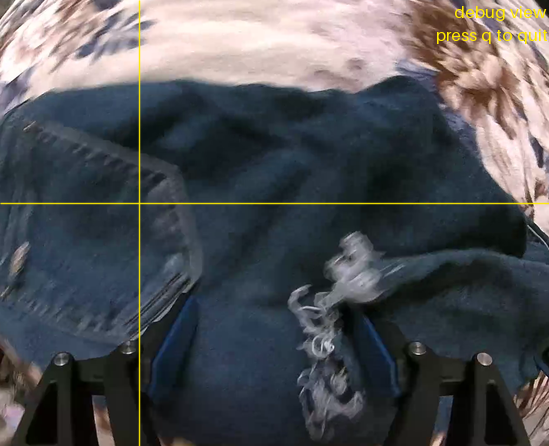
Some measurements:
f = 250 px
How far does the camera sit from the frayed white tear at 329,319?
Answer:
10.1 cm
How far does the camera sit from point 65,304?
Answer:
8.8 cm
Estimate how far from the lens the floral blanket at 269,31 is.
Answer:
11.6 cm
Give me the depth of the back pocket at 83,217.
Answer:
9.8 cm
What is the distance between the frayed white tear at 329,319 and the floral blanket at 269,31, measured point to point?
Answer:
15.4 cm
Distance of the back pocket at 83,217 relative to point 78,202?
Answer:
0.8 cm
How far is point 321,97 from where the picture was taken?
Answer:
11.4 cm
